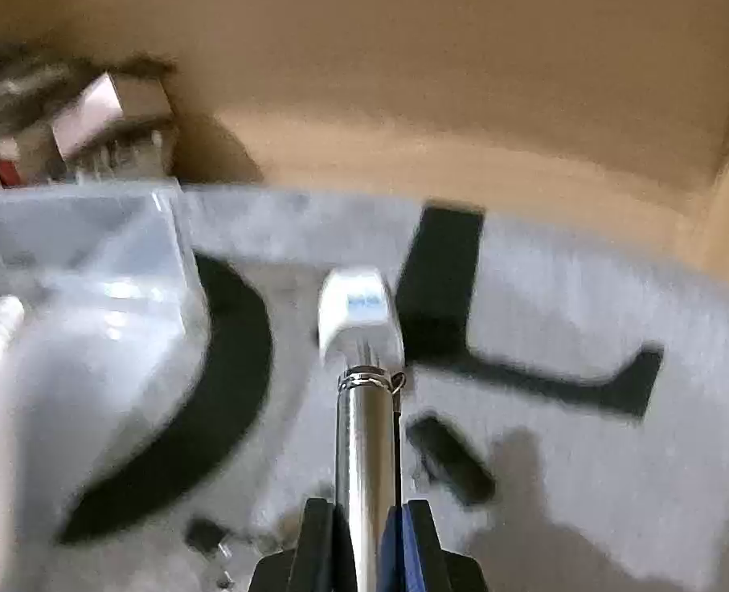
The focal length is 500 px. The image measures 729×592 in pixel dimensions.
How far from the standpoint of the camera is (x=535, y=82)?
313 millimetres

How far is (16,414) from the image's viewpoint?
170mm

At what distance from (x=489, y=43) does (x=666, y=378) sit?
242mm

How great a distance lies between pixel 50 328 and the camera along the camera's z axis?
0.818 feet

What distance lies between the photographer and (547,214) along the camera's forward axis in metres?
0.369

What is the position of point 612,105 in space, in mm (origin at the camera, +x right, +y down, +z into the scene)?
(171, -143, 304)

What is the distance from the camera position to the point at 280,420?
0.200 meters

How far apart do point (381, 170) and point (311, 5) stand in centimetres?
14.3

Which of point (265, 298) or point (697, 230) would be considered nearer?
point (265, 298)

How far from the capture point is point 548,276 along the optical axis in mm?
271

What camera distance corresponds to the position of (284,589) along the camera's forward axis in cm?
7.8

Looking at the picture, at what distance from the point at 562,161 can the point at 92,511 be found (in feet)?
1.184

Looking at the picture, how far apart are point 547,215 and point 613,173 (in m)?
0.064

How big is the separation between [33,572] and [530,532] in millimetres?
193

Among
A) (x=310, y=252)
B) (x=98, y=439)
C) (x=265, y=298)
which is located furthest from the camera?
(x=310, y=252)

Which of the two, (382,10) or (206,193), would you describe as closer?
(382,10)

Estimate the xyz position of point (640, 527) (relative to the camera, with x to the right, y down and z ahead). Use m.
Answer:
(0.109, 0.084, 0.156)

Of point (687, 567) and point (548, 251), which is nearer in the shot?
point (687, 567)

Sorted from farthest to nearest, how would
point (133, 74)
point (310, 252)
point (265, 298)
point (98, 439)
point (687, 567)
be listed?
1. point (133, 74)
2. point (310, 252)
3. point (265, 298)
4. point (98, 439)
5. point (687, 567)

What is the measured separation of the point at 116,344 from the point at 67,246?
0.219 feet

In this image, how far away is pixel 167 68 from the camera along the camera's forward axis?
1.193ft

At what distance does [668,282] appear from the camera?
0.251 m

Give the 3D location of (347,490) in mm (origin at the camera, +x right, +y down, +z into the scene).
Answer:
(-4, 45, 109)
